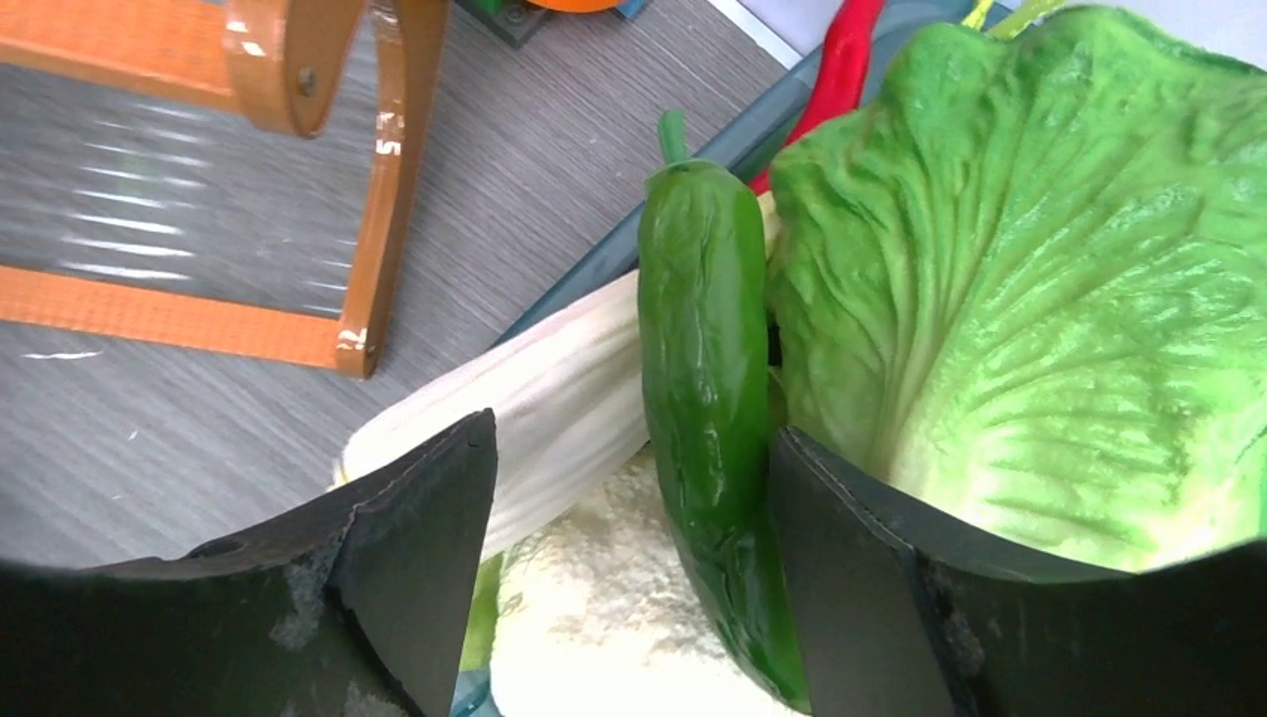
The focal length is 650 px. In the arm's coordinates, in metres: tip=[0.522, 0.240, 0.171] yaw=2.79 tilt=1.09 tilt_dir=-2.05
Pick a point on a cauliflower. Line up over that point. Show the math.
Cauliflower: at (598, 613)
Spot straight below the gripper: (602, 441)
Error right in the image ≈ 0.002 m
Error up in the image ≈ -0.047 m
Image right, in the arm's axes = (cos(yaw), sin(yaw)) = (cos(2.79), sin(2.79)) = (-0.939, 0.344)
Image up, in the arm's axes = (-sin(yaw), cos(yaw)) = (-0.344, -0.939)
Move = error right × image right + error up × image up = 0.002 × (-0.939, 0.344) + (-0.047) × (-0.344, -0.939) = (0.014, 0.045) m
New position = tip + move = (0.522, 0.240) + (0.014, 0.045) = (0.536, 0.285) m
Length of the move = √(0.014² + 0.045²) = 0.047 m
Lined up before moving (within 0.02 m)? 0.047 ≥ 0.02, so no
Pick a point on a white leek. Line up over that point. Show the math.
White leek: at (546, 411)
Spot straight below the gripper: (602, 441)
Error right in the image ≈ -0.017 m
Error up in the image ≈ 0.008 m
Image right, in the arm's axes = (cos(yaw), sin(yaw)) = (cos(2.79), sin(2.79)) = (-0.939, 0.344)
Image up, in the arm's axes = (-sin(yaw), cos(yaw)) = (-0.344, -0.939)
Move = error right × image right + error up × image up = -0.017 × (-0.939, 0.344) + 0.008 × (-0.344, -0.939) = (0.013, -0.013) m
New position = tip + move = (0.522, 0.240) + (0.013, -0.013) = (0.535, 0.227) m
Length of the move = √(0.013² + (-0.013)²) = 0.018 m
Lined up before moving (within 0.02 m)? 0.018 < 0.02, so yes
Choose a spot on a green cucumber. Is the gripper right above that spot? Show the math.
Green cucumber: at (708, 375)
Spot straight below the gripper: (602, 441)
Error right in the image ≈ 0.012 m
Error up in the image ≈ 0.011 m
Image right, in the arm's axes = (cos(yaw), sin(yaw)) = (cos(2.79), sin(2.79)) = (-0.939, 0.344)
Image up, in the arm's axes = (-sin(yaw), cos(yaw)) = (-0.344, -0.939)
Move = error right × image right + error up × image up = 0.012 × (-0.939, 0.344) + 0.011 × (-0.344, -0.939) = (-0.015, -0.006) m
New position = tip + move = (0.522, 0.240) + (-0.015, -0.006) = (0.507, 0.234) m
Length of the move = √((-0.015)² + (-0.006)²) = 0.016 m
Lined up (within 0.02 m)? 0.016 < 0.02, so yes
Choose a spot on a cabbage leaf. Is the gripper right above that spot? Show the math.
Cabbage leaf: at (1046, 299)
Spot straight below the gripper: (602, 441)
Error right in the image ≈ 0.070 m
Error up in the image ≈ 0.022 m
Image right, in the arm's axes = (cos(yaw), sin(yaw)) = (cos(2.79), sin(2.79)) = (-0.939, 0.344)
Image up, in the arm's axes = (-sin(yaw), cos(yaw)) = (-0.344, -0.939)
Move = error right × image right + error up × image up = 0.070 × (-0.939, 0.344) + 0.022 × (-0.344, -0.939) = (-0.073, 0.003) m
New position = tip + move = (0.522, 0.240) + (-0.073, 0.003) = (0.449, 0.243) m
Length of the move = √((-0.073)² + 0.003²) = 0.073 m
Lined up (within 0.02 m)? 0.073 ≥ 0.02, so no
